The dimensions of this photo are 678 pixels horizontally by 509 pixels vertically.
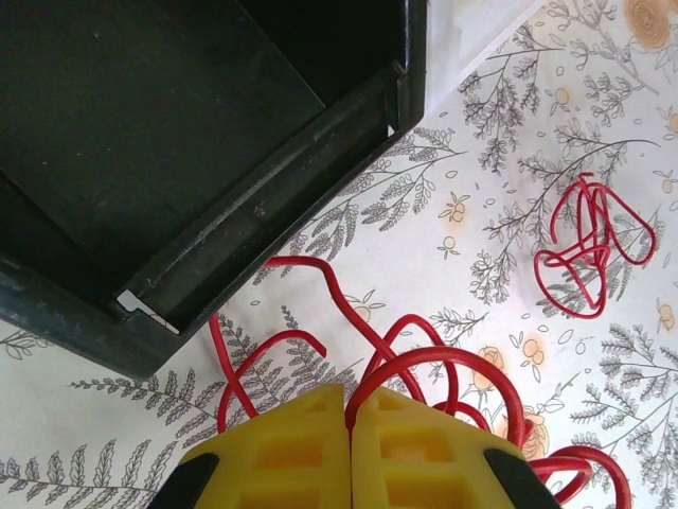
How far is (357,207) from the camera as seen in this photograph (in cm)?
16.5

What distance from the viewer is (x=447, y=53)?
0.436ft

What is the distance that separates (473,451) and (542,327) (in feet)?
0.492

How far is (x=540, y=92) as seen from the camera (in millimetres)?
208

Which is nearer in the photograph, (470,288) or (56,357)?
(56,357)

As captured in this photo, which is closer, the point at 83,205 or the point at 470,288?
the point at 83,205

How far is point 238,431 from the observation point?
0.072 metres

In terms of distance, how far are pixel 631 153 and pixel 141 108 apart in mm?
248

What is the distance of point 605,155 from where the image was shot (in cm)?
22.1

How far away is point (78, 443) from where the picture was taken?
123mm

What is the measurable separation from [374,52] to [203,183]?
70mm

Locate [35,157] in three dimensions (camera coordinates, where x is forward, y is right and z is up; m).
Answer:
(0.123, -0.093, 0.030)

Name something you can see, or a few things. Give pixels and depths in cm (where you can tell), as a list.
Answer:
- red cable (422,357)
- black bin (200,138): 14.2 cm

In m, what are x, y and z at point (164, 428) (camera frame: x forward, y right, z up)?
(0.132, -0.057, -0.056)

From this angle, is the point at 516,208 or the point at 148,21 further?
the point at 516,208

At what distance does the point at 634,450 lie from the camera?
0.681 feet

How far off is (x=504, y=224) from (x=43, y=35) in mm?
188

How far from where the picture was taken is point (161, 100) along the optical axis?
13.9cm
